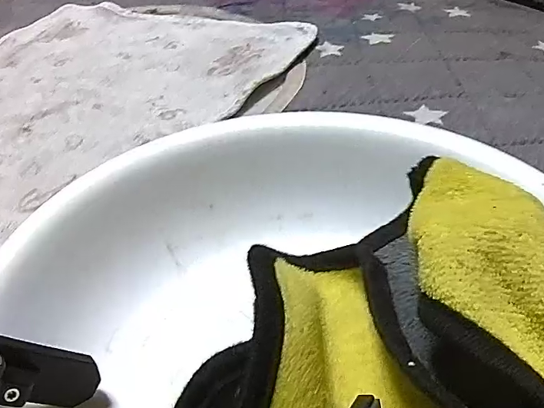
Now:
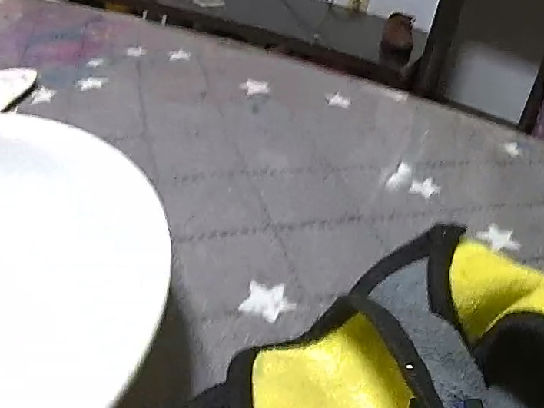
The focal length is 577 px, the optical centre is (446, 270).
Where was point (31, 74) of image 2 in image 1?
[309, 28]
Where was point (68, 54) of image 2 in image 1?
[336, 8]
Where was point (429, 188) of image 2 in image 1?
out of view
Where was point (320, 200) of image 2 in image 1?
out of view
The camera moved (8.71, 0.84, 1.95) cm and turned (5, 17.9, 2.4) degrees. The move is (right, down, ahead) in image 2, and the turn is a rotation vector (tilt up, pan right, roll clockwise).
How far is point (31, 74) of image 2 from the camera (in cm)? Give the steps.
Match in image 1: (309, 28)
Lens distortion: too large to triangulate
Estimated depth: about 32.4 cm
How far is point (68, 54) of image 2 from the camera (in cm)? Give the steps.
Match in image 1: (336, 8)
Lens distortion: too large to triangulate
Estimated depth: about 38.1 cm
